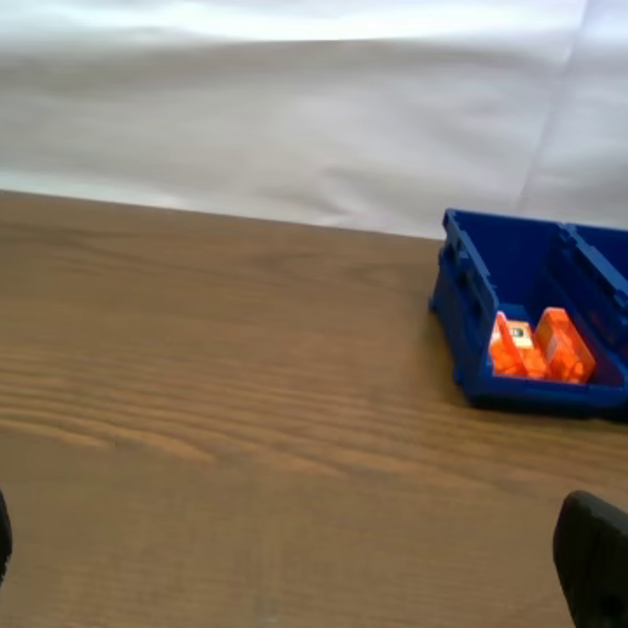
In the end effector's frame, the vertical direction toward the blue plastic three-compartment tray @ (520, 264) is down.
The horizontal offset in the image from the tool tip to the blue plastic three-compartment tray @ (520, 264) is 18 cm to the right.
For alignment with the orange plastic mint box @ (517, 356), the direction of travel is right.
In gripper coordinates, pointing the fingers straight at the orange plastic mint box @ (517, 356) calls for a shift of 15 cm to the right and 12 cm down.
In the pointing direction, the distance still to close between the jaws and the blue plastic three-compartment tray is 38 cm.
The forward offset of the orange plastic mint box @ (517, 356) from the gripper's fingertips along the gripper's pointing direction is 27 cm.
